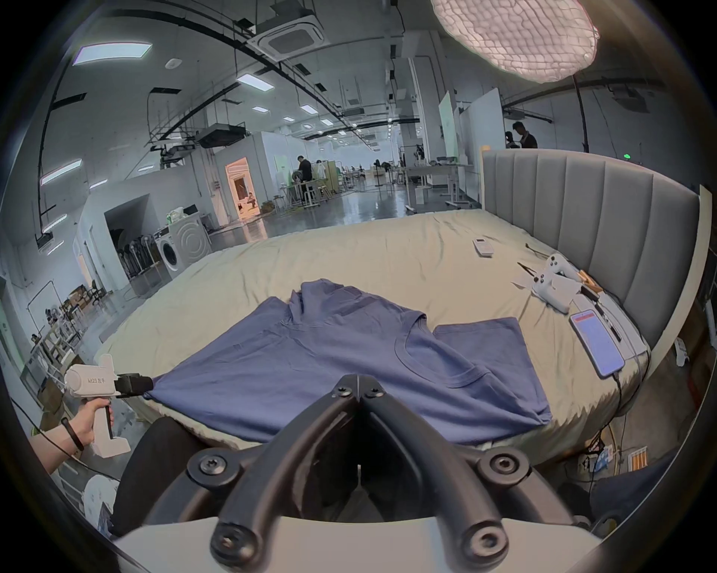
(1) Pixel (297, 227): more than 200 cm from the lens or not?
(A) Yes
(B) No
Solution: A
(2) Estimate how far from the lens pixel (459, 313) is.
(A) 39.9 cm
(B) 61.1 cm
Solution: A
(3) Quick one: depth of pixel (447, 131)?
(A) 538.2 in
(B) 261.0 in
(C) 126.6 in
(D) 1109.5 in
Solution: C
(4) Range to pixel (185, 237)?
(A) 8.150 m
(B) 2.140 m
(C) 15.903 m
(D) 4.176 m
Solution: B
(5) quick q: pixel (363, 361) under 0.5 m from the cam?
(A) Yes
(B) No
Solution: A
